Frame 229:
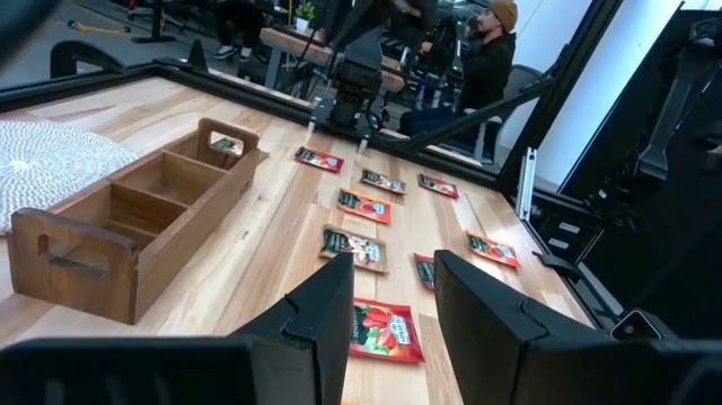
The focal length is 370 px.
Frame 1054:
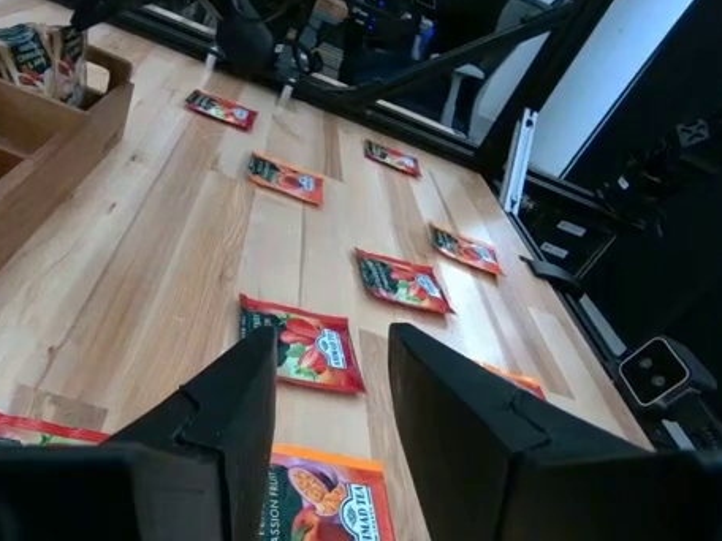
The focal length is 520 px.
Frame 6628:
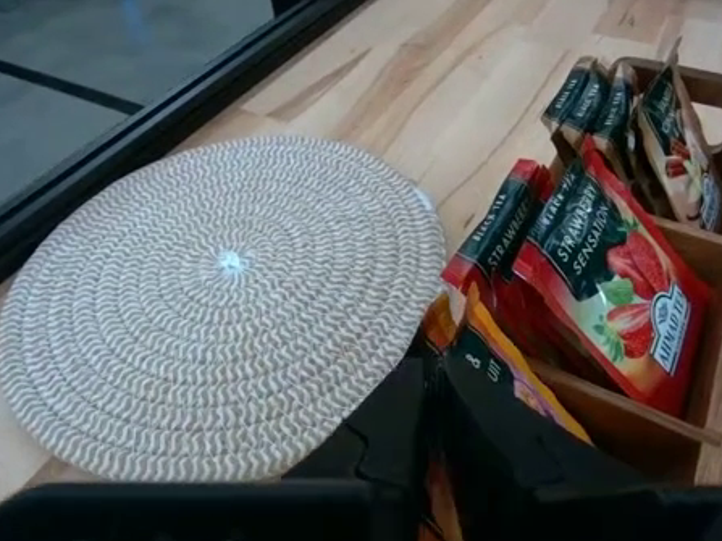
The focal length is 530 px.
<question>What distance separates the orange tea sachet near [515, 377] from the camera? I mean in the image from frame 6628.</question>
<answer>Close to 5.2 inches.</answer>
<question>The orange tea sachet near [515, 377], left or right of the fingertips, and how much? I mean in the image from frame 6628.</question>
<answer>Maybe 0.9 inches right.</answer>
